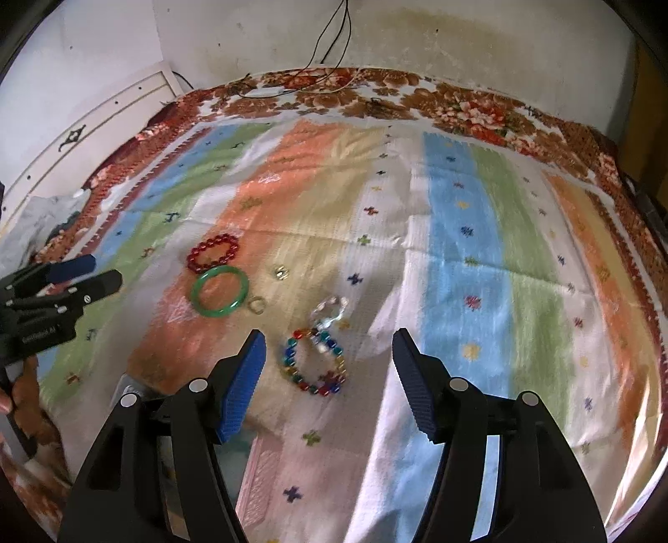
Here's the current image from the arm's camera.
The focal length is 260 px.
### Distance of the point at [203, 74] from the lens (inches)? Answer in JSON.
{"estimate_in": 32.1}

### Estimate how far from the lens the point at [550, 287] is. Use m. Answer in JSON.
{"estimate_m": 0.265}

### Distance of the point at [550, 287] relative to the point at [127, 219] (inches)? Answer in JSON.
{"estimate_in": 29.9}

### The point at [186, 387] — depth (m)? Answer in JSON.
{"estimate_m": 0.071}

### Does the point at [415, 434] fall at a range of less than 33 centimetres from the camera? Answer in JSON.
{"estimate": true}

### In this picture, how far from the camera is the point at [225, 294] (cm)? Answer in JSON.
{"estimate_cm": 28.6}

